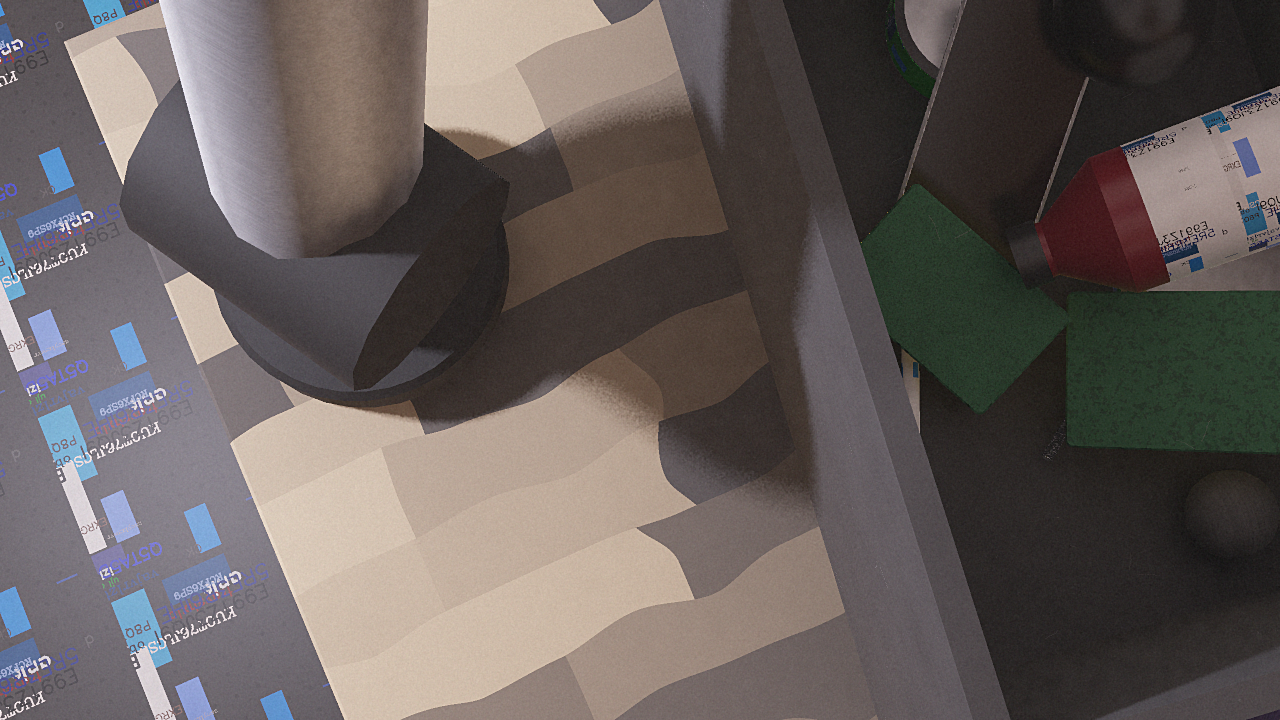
Input: How far from the camera would you say the bottle at x=1164, y=204 is (mm)?
Output: 645 millimetres, roughly.
Input: Calculate the distance from the sponge at x=956, y=300 to the bottle at x=1164, y=204. Report lengths in mm.
Output: Close to 108 millimetres.
Input: How far does the sponge at x=956, y=300 lie from the point of view of this shot (mm)?
Output: That's 714 millimetres.
Input: I'd like to know the distance between the spot at pixel x=1277, y=270 and the spot at pixel x=1079, y=81. Report lengths in mm.
Output: Around 134 millimetres.
